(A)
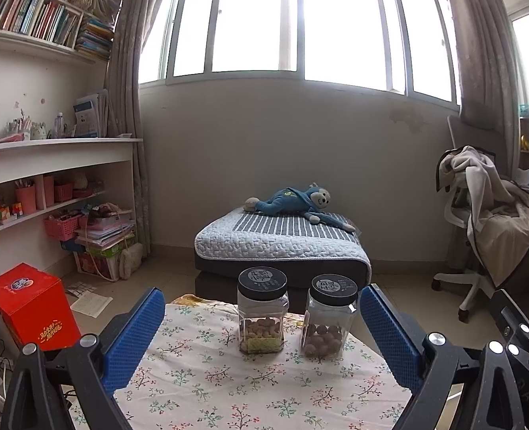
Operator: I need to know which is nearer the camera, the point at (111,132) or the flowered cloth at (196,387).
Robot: The flowered cloth at (196,387).
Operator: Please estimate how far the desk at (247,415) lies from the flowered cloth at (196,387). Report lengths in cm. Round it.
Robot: 11 centimeters.
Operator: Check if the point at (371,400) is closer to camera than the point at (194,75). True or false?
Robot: True.
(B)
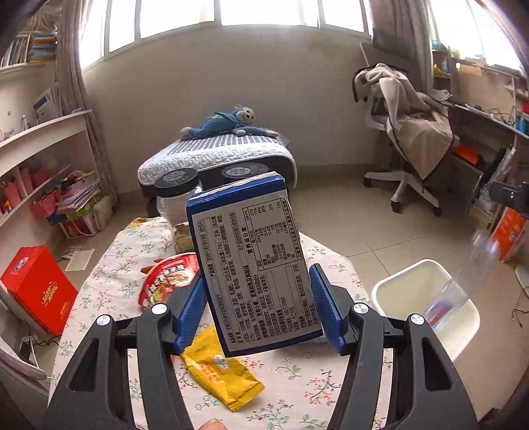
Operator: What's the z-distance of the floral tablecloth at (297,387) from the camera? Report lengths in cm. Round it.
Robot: 19 centimeters.
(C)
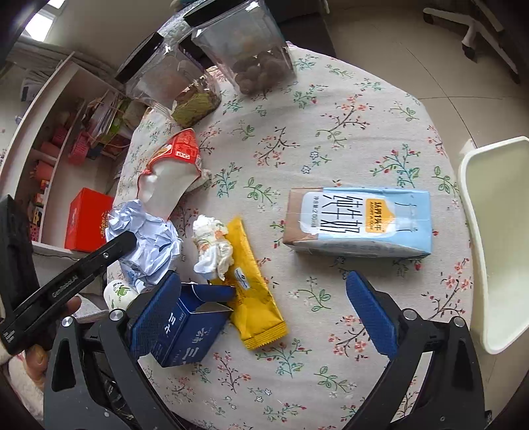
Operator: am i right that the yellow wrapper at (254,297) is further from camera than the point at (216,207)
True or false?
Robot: False.
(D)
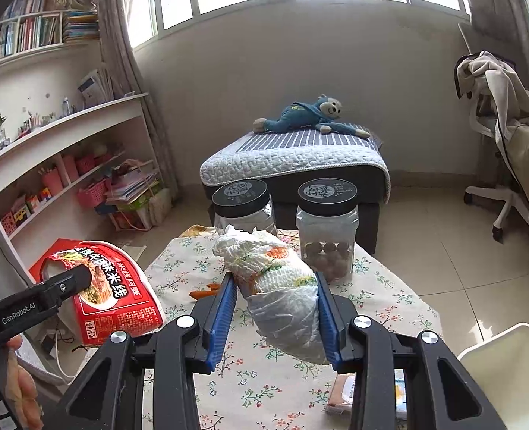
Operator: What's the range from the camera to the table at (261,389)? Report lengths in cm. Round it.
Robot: 24 centimeters.
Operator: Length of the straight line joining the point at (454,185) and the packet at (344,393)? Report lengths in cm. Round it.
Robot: 138 centimeters.
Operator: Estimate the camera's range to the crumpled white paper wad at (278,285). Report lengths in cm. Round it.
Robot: 10 centimeters.
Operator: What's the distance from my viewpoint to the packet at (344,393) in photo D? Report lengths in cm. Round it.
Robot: 19 centimeters.
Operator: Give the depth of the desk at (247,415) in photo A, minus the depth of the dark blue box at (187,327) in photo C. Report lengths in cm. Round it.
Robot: 14 centimeters.
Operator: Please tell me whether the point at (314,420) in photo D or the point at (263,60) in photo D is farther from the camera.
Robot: The point at (263,60) in photo D.
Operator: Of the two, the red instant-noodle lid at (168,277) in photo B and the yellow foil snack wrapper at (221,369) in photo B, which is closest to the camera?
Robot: The yellow foil snack wrapper.
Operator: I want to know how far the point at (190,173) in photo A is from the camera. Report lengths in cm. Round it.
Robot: 129 centimeters.
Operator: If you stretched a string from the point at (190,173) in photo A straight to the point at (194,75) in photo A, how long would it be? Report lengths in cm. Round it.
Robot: 56 centimeters.
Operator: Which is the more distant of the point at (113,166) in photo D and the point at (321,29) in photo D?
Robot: The point at (113,166) in photo D.
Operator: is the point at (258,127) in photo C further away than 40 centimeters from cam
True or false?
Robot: False.
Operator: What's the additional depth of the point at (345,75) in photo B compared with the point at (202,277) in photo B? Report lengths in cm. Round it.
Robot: 89 centimeters.
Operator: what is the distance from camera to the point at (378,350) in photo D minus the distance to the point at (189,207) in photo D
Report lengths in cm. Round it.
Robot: -127 centimeters.
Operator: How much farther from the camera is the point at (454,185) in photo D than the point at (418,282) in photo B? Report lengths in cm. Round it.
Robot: 67 centimeters.
